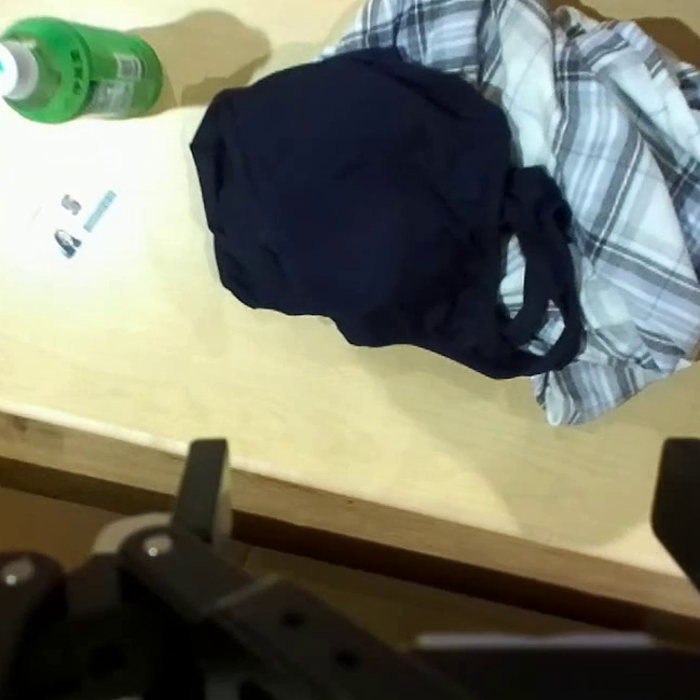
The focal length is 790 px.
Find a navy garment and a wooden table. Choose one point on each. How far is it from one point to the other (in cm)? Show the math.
Navy garment: at (359, 206), depth ≈ 59.9 cm
Wooden table: at (91, 346), depth ≈ 74.9 cm
Gap in the image plane ≈ 26.2 cm
Depth gap = 74.9 − 59.9 = 15.0 cm
Straight-line distance = √(gap in the image plane² + depth gap²) = √(26.2² + 15.0²) = 30.2 cm
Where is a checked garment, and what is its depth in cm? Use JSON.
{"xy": [625, 206], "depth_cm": 52.9}
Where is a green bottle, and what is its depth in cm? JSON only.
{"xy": [84, 71], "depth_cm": 51.3}
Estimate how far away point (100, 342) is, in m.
0.745
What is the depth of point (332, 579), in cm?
108.9
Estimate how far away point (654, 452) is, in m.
0.675
